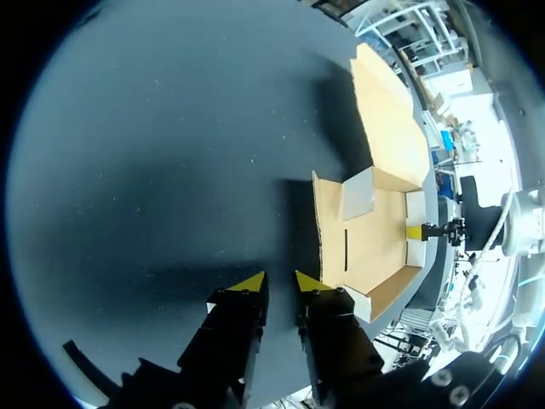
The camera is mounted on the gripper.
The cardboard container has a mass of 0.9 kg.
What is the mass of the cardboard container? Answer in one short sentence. The cardboard container has a mass of 0.9 kg.
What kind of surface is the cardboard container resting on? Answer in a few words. A dark grey, flat tabletop
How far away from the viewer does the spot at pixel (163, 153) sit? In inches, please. 3.7
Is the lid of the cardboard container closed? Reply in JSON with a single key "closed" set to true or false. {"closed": false}
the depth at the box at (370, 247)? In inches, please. 7.8
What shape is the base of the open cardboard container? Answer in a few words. Roughly rectangular
